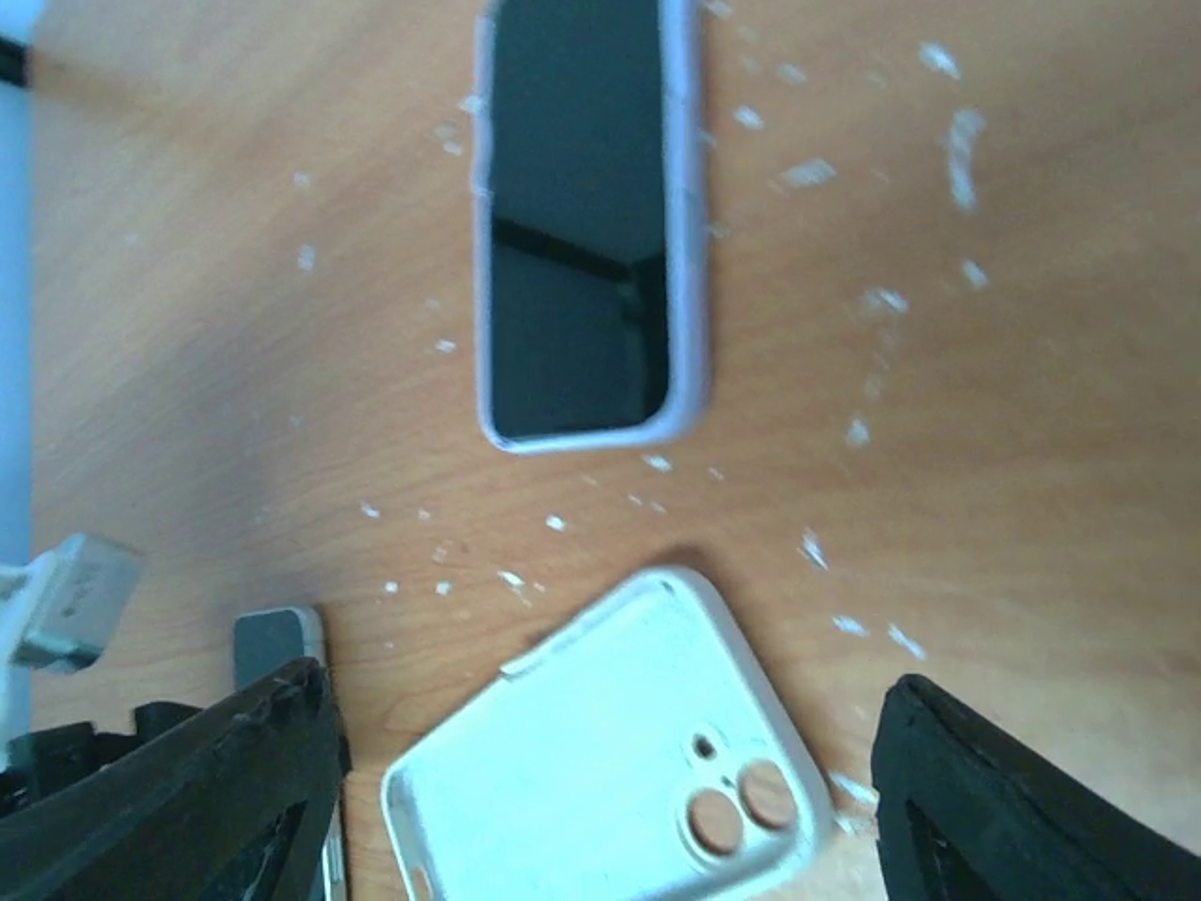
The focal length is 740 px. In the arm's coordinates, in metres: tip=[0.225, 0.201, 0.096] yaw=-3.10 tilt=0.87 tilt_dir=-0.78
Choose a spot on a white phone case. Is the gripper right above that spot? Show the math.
White phone case: pixel (552, 789)
Where the gripper would land: (862, 626)
Error right in the image: about -0.092 m
Error up in the image: about -0.053 m
Image right, in the arm's axes = (cos(yaw), sin(yaw)) = (cos(-3.10), sin(-3.10)) = (-0.999, -0.042)
Image up, in the arm's axes = (-sin(yaw), cos(yaw)) = (0.042, -0.999)
Move = error right * image right + error up * image up = -0.092 * (-0.999, -0.042) + (-0.053) * (0.042, -0.999) = (0.090, 0.057) m
Target = tip + move = (0.225, 0.201) + (0.090, 0.057) = (0.315, 0.258) m
Length of the move = sqrt(0.090^2 + 0.057^2) = 0.107 m
Lined up (within 0.02 m)? 0.107 >= 0.02, so no
